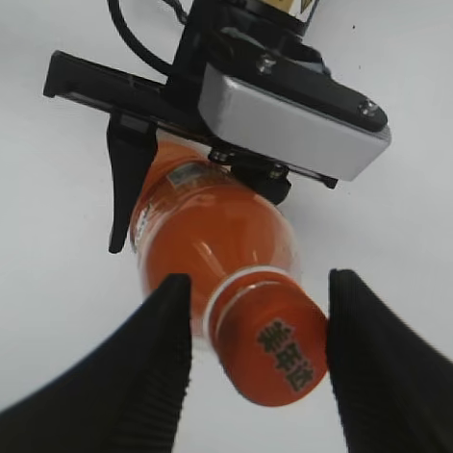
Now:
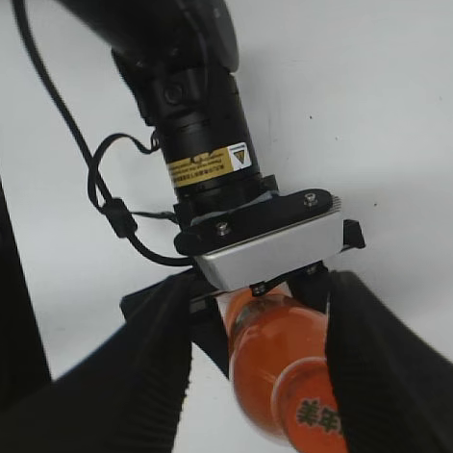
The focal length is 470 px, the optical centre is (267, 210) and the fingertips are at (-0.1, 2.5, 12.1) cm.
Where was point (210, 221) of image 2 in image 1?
[249, 45]
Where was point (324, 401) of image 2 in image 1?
[296, 335]
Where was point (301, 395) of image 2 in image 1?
[276, 313]
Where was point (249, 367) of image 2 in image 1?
[188, 237]
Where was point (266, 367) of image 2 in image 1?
[215, 249]
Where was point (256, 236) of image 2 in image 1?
[292, 101]
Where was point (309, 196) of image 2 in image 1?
[370, 103]
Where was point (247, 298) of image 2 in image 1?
[196, 155]
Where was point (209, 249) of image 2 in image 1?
[235, 75]
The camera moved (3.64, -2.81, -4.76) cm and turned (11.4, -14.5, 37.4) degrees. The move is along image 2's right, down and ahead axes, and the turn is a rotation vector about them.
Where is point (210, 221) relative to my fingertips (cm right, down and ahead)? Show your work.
In image 1: (249, 45)
Lens distortion: small
With the camera's turn undone = (249, 45) rotated by (-11.4, 14.5, -37.4) degrees = (295, 144)
Shift in x = 295 − 210 = 85 px
Pixels from centre = 295 − 267 = 28 px
Depth = (focal length × move right − pixels from centre × move ahead) / shift = (470 × 3.64 − 28 × (-4.76)) / 85 = (1710.8 − (-133.28)) / 85 = 1844.08 / 85 = 21.7 cm
Right of the camera = (x − centre x) × depth / focal length = (210 − 267) × 21.7 / 470 = -2.6 cm
Down from the camera = (y − centre y) × depth / focal length = (221 − 210) × 21.7 / 470 = 0.5 cm
From the fingertips = (right, down, depth) − fingertips = (-2.6, 0.5, 21.7) − (-0.1, 2.5, 12.1) = (-2.5, -2.0, 9.6) cm
If I closed now, would that point be between the fingertips? no
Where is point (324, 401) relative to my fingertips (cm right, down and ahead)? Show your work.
In image 1: (296, 335)
Lens distortion: small
With the camera's turn undone = (296, 335) rotated by (-11.4, 14.5, -37.4) degrees = (533, 356)
Shift in x = 533 − 324 = 209 px
Pixels from centre = 533 − 267 = 266 px
Depth = (focal length × move right − pixels from centre × move ahead) / shift = (470 × 3.64 − 266 × (-4.76)) / 209 = (1710.8 − (-1266.16)) / 209 = 2976.96 / 209 = 14.2 cm
Right of the camera = (x − centre x) × depth / focal length = (324 − 267) × 14.2 / 470 = 1.7 cm
Down from the camera = (y − centre y) × depth / focal length = (401 − 210) × 14.2 / 470 = 5.8 cm
From the fingertips = (right, down, depth) − fingertips = (1.7, 5.8, 14.2) − (-0.1, 2.5, 12.1) = (1.8, 3.3, 2.1) cm
If I closed now, would that point be between the fingertips? no
